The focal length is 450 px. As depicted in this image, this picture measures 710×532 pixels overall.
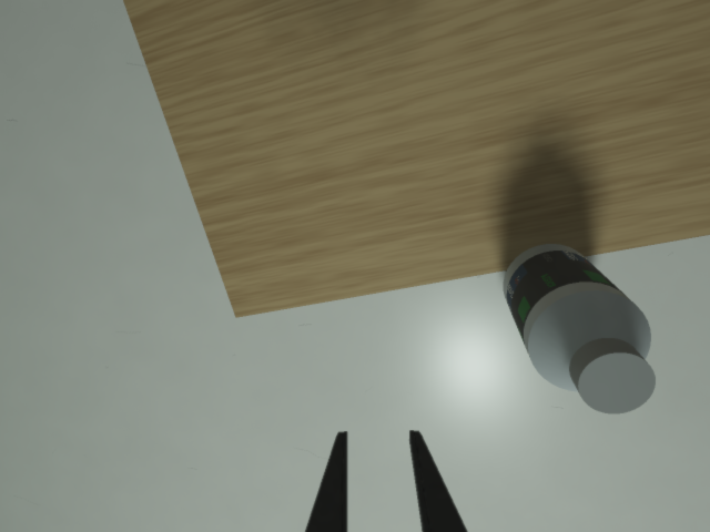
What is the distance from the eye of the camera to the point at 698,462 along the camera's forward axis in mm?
321

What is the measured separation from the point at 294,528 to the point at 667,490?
0.304 meters

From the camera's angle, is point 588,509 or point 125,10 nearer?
point 125,10

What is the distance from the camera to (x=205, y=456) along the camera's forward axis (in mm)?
391

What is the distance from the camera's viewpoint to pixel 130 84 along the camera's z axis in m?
0.294

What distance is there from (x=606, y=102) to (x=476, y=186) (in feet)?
0.277

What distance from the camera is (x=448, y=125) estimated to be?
0.272 meters

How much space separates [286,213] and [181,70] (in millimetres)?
112

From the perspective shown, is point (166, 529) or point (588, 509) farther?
point (166, 529)

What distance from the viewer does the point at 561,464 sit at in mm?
339

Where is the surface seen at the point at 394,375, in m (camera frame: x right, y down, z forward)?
(0.030, 0.082, 0.335)

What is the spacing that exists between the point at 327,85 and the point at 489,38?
0.098 metres

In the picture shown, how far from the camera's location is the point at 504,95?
26.2 centimetres

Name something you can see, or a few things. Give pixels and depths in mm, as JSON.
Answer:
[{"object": "bottle", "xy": [580, 328], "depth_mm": 203}]

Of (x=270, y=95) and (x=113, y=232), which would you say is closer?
(x=270, y=95)

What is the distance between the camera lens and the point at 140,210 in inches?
12.70

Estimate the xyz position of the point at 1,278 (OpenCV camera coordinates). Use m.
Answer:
(-0.286, 0.010, 0.361)

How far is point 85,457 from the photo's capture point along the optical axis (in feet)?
1.357
